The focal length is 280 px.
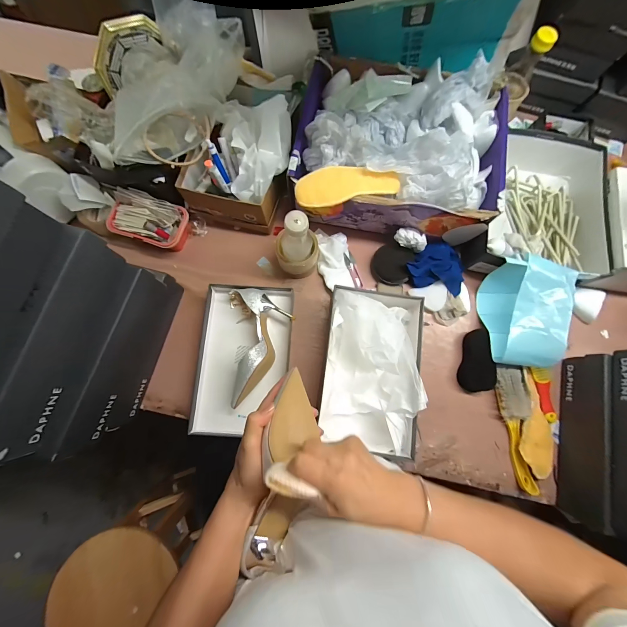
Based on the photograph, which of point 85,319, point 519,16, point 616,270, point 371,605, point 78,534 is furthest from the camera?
point 78,534

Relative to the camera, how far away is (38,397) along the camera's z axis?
0.363 metres

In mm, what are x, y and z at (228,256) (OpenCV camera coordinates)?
(-205, -138, 670)

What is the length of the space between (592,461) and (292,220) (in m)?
0.671

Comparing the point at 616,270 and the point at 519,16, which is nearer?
the point at 519,16

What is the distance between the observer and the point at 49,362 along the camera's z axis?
367mm

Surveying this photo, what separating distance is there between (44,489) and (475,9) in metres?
1.853

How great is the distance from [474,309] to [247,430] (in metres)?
0.543

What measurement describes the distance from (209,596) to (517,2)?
902 mm

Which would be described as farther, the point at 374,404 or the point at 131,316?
the point at 374,404

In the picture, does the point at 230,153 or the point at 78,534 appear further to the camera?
the point at 78,534

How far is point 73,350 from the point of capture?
39.4cm

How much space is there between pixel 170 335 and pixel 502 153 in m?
0.765

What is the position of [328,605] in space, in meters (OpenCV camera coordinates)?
(0.011, 0.204, 0.194)

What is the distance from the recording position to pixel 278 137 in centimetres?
50.3

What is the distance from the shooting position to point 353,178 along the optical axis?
20.01 inches

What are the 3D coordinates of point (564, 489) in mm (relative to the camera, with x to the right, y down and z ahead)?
(476, 334, 528)

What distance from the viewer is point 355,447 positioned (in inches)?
11.80

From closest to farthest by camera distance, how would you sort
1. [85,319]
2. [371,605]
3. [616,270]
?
[371,605], [85,319], [616,270]

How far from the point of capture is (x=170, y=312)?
59.6 centimetres

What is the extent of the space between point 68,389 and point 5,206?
0.245m

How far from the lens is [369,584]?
7.99 inches

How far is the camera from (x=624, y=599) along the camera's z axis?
0.771 ft
